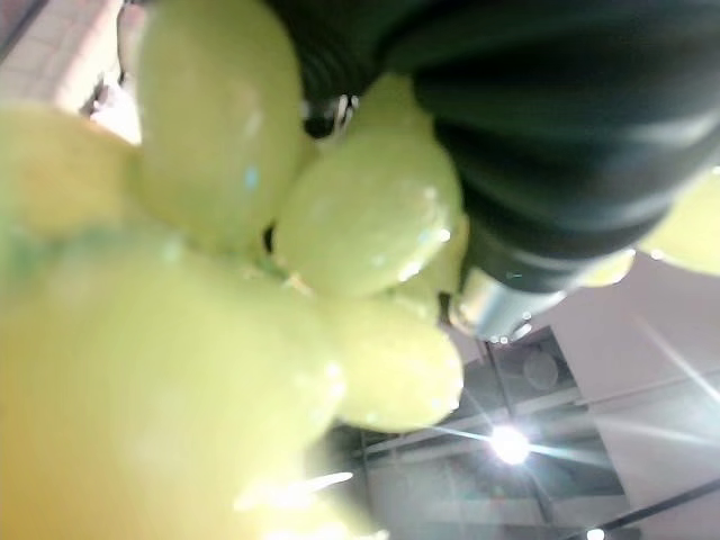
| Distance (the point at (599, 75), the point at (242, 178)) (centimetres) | 5.3 |
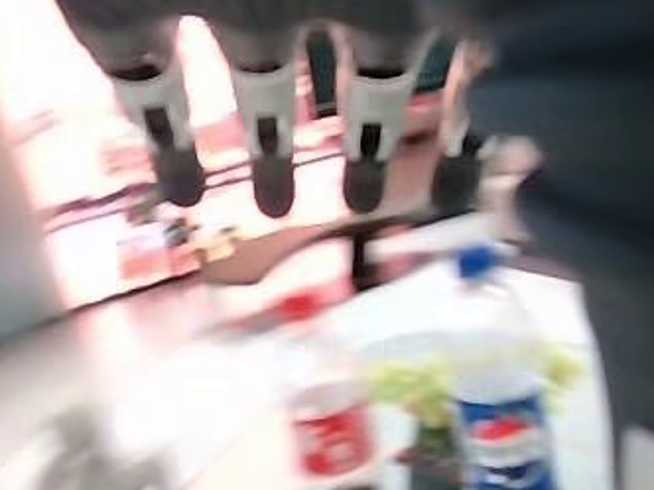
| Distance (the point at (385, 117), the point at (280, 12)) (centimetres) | 6.9 |
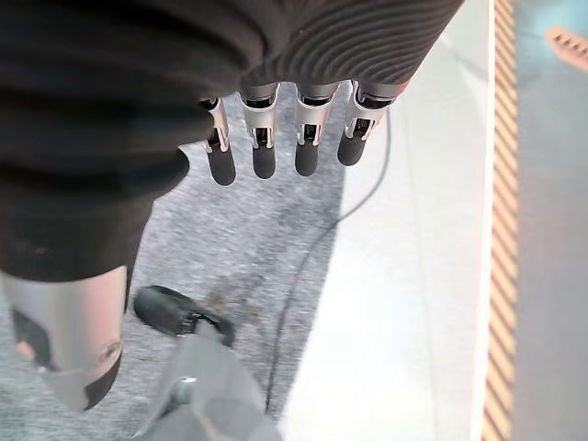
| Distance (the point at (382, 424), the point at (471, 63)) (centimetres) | 110.3 |
